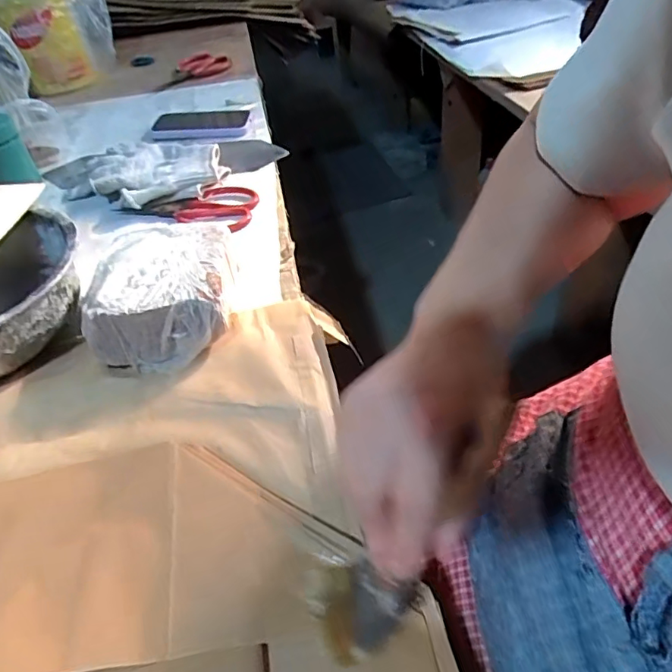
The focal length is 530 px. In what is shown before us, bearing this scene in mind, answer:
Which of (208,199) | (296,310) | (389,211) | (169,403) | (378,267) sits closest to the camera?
(169,403)

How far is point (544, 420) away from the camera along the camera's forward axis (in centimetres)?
32.6

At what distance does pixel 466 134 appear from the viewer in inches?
62.05

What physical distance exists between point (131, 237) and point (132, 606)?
35.4 cm

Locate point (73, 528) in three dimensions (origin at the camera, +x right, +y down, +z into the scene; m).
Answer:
(-0.161, 0.118, 0.325)

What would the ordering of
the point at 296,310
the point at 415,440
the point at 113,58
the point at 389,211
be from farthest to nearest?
the point at 389,211
the point at 113,58
the point at 296,310
the point at 415,440

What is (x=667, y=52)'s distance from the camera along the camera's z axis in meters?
0.22

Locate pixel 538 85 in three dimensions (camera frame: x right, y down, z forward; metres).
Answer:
(0.451, -0.559, 1.180)

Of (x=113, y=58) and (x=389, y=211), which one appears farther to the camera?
(x=389, y=211)

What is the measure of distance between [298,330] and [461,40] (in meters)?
1.26

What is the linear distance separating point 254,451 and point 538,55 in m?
1.47

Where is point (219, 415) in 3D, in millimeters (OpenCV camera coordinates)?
(-90, 61, 410)

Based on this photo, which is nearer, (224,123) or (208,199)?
(208,199)

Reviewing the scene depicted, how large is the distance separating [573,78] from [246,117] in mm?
618

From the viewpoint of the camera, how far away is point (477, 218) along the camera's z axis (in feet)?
1.12

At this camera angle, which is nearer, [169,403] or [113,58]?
[169,403]

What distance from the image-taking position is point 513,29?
4.771 ft

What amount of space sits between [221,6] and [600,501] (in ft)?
4.93

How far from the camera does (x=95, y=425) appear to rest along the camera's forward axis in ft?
1.37

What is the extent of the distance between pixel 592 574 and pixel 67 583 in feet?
0.90

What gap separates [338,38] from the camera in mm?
2537

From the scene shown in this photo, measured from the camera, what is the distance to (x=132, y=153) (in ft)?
2.38

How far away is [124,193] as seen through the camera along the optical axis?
2.151ft
